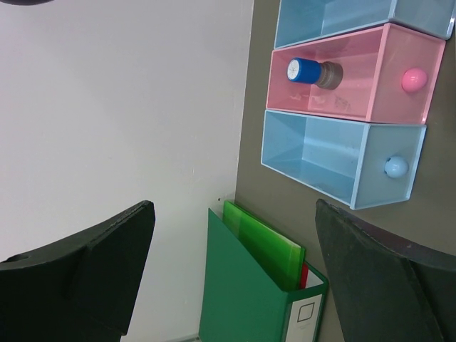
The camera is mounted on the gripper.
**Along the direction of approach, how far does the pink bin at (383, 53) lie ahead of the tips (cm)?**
12.5 cm

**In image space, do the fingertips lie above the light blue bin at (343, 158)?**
no

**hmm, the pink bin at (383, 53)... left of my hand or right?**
right

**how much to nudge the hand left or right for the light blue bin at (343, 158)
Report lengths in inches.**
right by 5.3 in

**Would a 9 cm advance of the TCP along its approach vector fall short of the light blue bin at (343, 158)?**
yes

